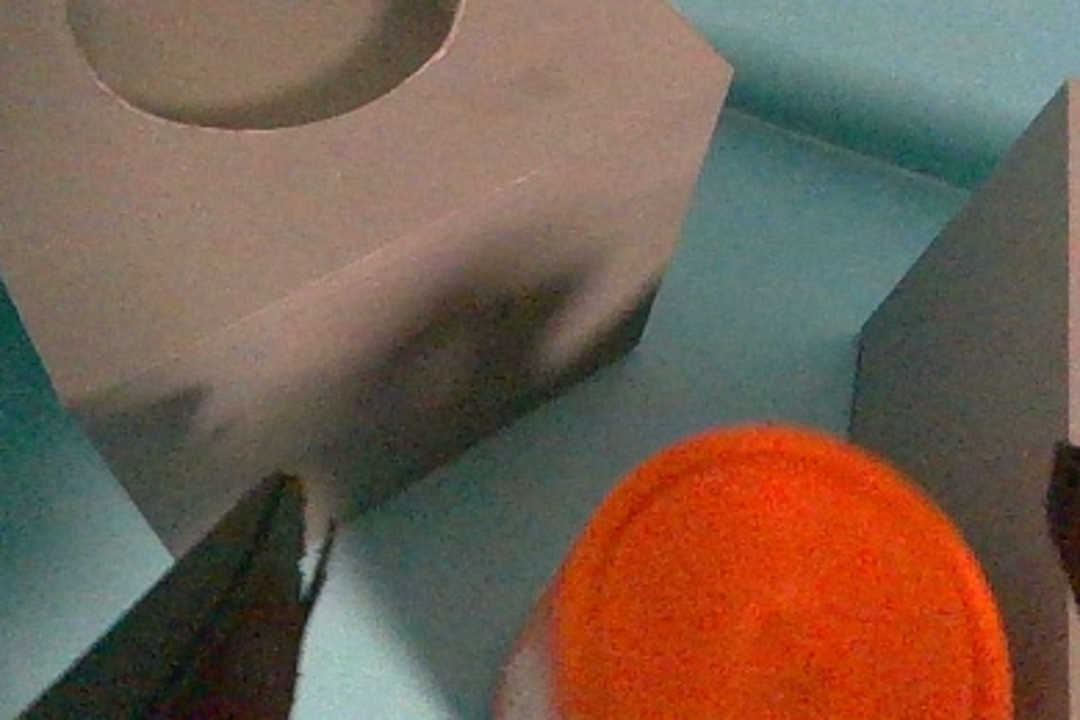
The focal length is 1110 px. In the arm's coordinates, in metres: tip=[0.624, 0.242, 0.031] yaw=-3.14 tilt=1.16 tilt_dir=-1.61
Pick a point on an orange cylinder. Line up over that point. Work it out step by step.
Orange cylinder: pixel (785, 649)
Where the gripper would land: (602, 541)
Offset right in the image ≈ 0.018 m
Offset up in the image ≈ -0.010 m
Image right, in the arm's axes = (cos(yaw), sin(yaw)) = (cos(-3.14), sin(-3.14)) = (-1.000, -0.002)
Image up, in the arm's axes = (-sin(yaw), cos(yaw)) = (0.002, -1.000)
Move = offset right · image right + offset up · image up = 0.018 · (-1.000, -0.002) + (-0.010) · (0.002, -1.000) = (-0.018, 0.010) m
New position = tip + move = (0.624, 0.242) + (-0.018, 0.010) = (0.606, 0.252) m
Distance to move = √((-0.018)² + 0.010²) = 0.021 m
Lined up before the move (within 0.02 m)? 0.021 ≥ 0.02, so no
